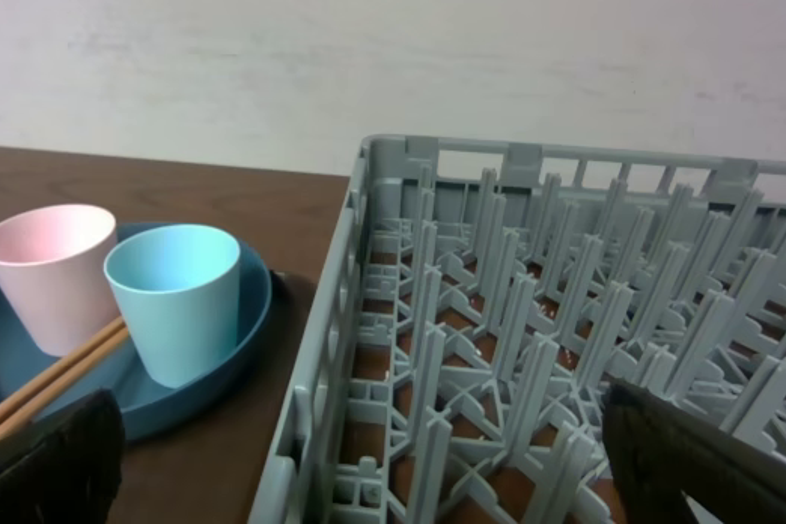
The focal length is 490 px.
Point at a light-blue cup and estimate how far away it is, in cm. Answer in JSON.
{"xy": [173, 265], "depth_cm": 31.4}
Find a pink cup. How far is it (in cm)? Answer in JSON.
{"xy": [23, 243], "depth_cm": 31.4}
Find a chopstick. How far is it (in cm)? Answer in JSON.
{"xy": [0, 423], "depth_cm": 21.9}
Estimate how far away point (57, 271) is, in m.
0.281
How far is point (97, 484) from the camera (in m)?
0.088
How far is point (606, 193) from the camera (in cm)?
44.1
